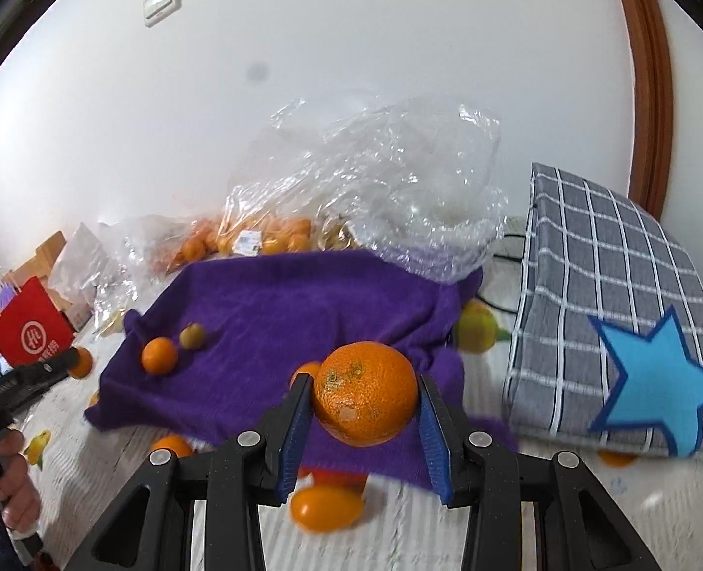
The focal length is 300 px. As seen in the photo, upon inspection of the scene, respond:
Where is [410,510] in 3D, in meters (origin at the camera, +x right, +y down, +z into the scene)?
(0.034, 0.133, 0.141)

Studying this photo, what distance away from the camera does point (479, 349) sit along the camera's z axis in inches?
9.18

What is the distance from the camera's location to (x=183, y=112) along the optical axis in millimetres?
422

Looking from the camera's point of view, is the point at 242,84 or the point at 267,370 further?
the point at 242,84

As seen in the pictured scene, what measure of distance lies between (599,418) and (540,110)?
0.42 meters

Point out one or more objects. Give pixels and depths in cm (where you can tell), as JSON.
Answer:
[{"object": "blue star", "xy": [659, 381]}, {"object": "red bag", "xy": [28, 331]}, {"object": "larger rough-skinned orange", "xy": [367, 393], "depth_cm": 9.8}, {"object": "greenish fruit", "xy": [192, 337], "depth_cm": 27.1}]

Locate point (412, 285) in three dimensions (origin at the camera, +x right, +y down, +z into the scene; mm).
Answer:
(58, 0, 283)

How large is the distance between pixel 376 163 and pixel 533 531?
1.223 ft

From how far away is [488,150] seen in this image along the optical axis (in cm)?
22.3

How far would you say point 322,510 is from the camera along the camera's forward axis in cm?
13.0

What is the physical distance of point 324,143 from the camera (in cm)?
37.5

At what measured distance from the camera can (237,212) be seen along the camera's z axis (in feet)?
1.46

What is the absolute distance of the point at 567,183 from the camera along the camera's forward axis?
0.920 feet

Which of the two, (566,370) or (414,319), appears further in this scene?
(414,319)

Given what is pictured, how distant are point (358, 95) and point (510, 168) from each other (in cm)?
25.6

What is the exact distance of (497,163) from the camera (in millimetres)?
401

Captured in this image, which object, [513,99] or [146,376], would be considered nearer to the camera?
[146,376]

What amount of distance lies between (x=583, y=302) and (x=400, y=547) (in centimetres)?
24.3
